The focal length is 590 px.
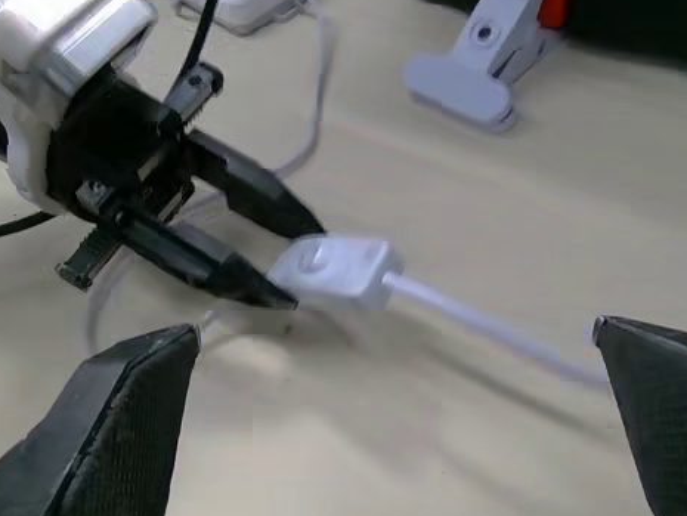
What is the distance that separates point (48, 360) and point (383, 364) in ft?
0.526

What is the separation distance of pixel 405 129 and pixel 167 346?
0.864 feet

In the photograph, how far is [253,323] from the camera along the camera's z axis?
267mm

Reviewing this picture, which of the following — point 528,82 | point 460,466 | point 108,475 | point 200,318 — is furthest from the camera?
point 528,82

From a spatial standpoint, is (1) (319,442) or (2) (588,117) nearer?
(1) (319,442)

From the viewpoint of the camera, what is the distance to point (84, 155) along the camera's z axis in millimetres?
210

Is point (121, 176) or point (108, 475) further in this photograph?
point (121, 176)

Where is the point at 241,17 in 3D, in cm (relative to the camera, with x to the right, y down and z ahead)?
(-6.9, -16.4, 40.4)

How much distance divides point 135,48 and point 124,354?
136mm

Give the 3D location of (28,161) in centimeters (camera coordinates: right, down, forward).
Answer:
(-11.3, -3.4, 20.9)

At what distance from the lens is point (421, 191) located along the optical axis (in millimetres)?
299

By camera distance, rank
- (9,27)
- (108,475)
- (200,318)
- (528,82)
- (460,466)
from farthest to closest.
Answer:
1. (528,82)
2. (200,318)
3. (460,466)
4. (9,27)
5. (108,475)

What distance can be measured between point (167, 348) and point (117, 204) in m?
0.151

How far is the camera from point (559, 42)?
346 millimetres

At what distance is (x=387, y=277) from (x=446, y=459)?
7.2 cm

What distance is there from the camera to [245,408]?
244mm

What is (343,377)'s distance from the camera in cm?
24.4

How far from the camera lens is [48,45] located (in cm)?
16.2

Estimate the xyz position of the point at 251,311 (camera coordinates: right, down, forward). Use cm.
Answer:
(-4.3, 2.5, 27.1)

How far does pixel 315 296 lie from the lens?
217mm

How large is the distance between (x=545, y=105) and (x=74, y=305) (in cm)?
27.0

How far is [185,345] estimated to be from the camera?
3.74 inches

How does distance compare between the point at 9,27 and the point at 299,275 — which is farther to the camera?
the point at 299,275
